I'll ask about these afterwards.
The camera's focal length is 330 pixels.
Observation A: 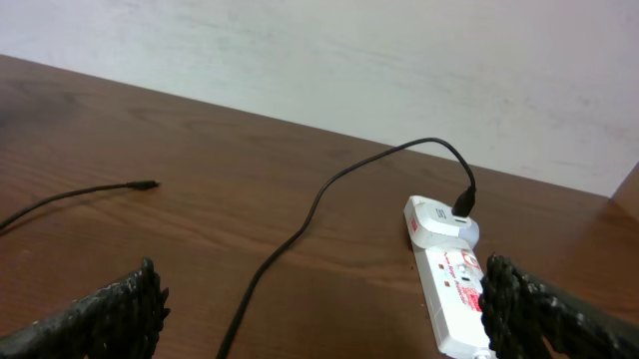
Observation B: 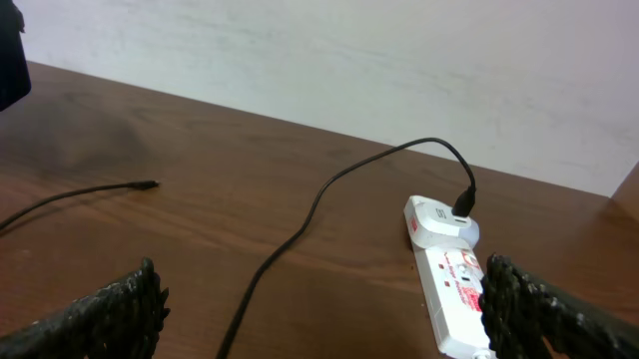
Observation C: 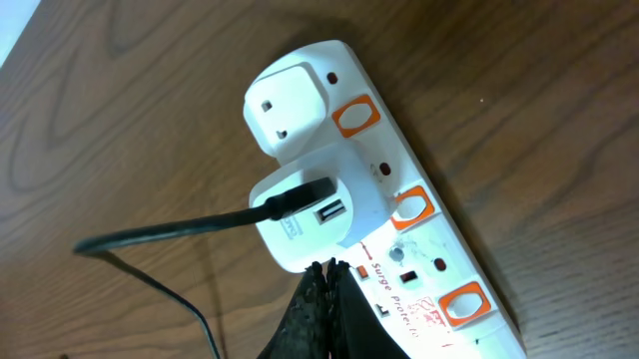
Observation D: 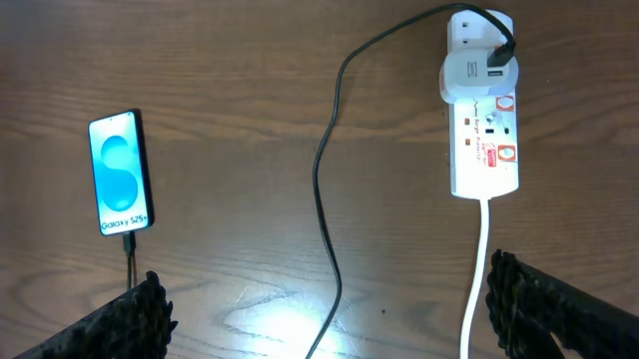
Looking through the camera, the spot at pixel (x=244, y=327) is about 15.4 in away.
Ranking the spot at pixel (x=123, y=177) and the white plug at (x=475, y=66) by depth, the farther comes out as the spot at pixel (x=123, y=177).
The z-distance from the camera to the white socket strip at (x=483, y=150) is 13.4 in.
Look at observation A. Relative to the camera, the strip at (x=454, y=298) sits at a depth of 11.4 in.
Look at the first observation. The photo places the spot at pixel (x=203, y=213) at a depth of 14.2 in.
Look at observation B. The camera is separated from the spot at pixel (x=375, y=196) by 17.8 in.
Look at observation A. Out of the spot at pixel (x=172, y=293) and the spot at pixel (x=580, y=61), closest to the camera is the spot at pixel (x=172, y=293).
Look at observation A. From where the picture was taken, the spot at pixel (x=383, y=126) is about 23.8 in away.
